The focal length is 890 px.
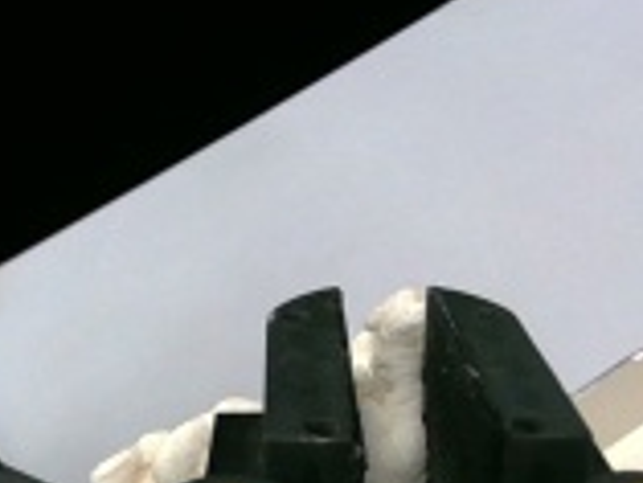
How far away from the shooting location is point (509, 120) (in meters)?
0.420

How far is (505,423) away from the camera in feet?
0.244

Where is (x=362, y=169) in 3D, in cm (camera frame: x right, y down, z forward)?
(2.0, -3.4, 43.9)

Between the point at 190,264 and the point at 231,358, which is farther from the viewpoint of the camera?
the point at 190,264

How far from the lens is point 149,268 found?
44.8cm

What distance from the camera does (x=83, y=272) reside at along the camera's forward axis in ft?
1.553

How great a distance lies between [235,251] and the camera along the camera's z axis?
42.6 centimetres

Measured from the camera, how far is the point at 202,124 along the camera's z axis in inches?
49.05

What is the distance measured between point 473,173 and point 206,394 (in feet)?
0.497

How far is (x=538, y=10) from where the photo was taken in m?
0.512

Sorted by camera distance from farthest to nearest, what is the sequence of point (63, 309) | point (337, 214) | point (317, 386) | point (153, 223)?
point (153, 223)
point (63, 309)
point (337, 214)
point (317, 386)

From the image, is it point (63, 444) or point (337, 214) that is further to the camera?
point (337, 214)

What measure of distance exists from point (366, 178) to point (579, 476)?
36.3cm

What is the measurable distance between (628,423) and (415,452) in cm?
16.5

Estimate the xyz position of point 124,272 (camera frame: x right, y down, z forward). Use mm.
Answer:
(-100, 16, 454)

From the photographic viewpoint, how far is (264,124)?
0.541 meters

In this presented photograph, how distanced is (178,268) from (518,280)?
0.595 ft

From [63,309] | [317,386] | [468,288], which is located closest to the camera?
[317,386]

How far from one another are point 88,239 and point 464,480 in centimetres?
45.1

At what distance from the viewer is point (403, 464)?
0.096 meters

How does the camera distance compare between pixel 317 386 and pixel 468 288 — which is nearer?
pixel 317 386

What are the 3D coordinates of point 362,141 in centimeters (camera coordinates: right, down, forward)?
(2.1, -5.1, 46.4)

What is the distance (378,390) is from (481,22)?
1.518 feet
